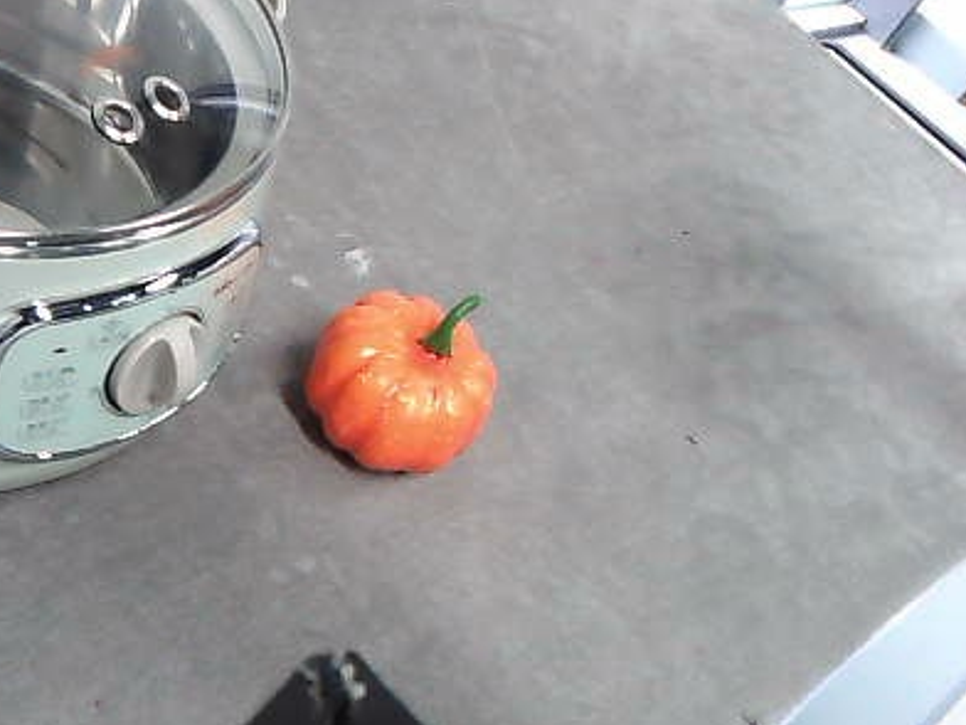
If the image were mirrored left-to-right, which side would the pumpkin at (400, 383) be on relative to the knob at (154, 376), left or right?
Answer: left
To slide the knob at (154, 376) to the nearest side edge of the photo, which way should it move, left or right?
Answer: left
Placing ten identical items end to end, which would make the longer row: ten of the pumpkin at (400, 383) or the knob at (154, 376)?
Answer: the pumpkin
